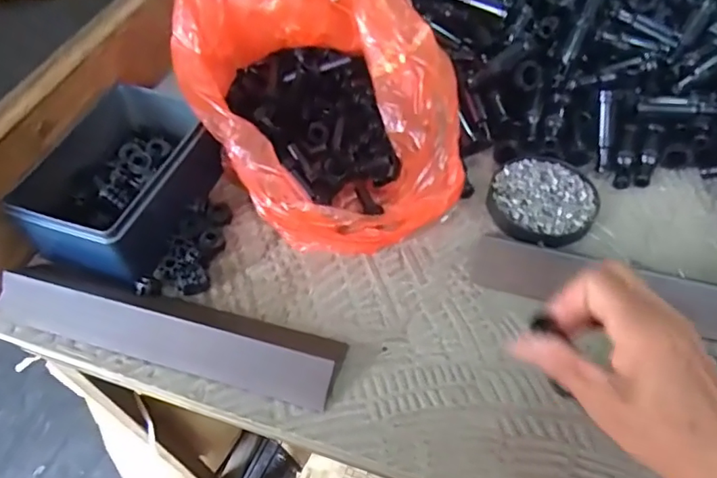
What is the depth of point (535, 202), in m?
0.419
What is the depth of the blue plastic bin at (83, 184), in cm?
41.1
